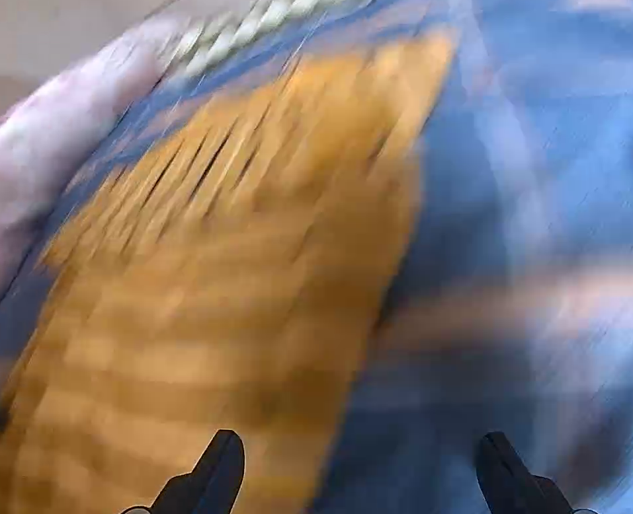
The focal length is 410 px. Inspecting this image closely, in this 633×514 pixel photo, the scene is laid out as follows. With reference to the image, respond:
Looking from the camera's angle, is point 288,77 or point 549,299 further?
point 288,77

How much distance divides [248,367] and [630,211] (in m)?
0.18

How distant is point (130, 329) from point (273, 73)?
0.37 m

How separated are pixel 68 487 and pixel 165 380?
0.318 feet

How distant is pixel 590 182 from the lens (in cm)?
14.9

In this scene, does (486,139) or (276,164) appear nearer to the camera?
(486,139)

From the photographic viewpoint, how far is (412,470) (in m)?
0.12

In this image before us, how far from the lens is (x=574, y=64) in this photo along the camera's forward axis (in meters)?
0.21

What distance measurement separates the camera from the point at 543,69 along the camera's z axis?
218 mm

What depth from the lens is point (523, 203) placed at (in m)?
0.16

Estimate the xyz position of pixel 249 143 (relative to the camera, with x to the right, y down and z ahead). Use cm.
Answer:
(-5.8, -9.7, 33.4)

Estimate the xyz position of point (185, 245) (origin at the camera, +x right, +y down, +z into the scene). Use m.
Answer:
(-0.089, -0.010, 0.267)

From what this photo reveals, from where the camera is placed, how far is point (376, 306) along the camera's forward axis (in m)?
0.16

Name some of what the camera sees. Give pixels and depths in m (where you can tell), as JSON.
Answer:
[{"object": "bedspread", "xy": [632, 205], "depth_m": 0.131}, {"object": "pale pink blanket", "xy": [2, 191]}, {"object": "sweater", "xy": [207, 283], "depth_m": 0.226}]

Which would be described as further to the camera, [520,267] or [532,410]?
[520,267]

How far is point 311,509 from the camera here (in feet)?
0.40

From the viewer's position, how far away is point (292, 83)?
38.1 cm

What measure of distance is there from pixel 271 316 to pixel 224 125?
0.29m
